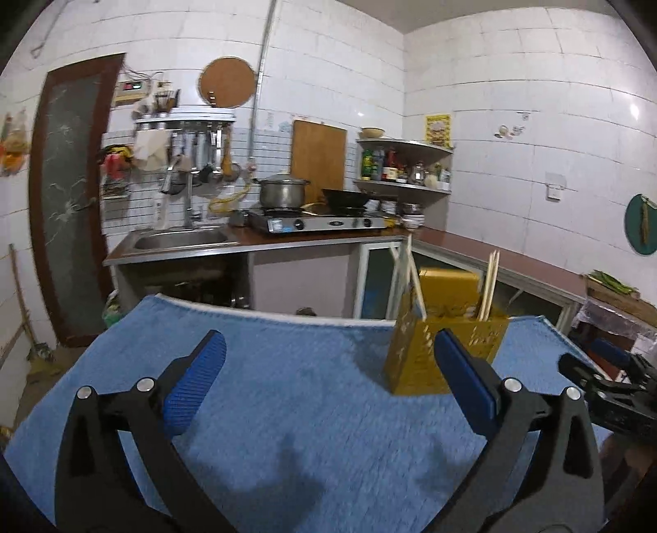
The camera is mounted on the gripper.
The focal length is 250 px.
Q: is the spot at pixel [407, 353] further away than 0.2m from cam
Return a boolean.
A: true
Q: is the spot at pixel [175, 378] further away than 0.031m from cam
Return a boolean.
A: true
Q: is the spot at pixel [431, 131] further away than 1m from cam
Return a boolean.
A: true
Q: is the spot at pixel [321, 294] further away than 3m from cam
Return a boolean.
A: false
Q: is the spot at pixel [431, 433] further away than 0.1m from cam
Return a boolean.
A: true
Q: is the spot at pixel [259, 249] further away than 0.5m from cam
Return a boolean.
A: true
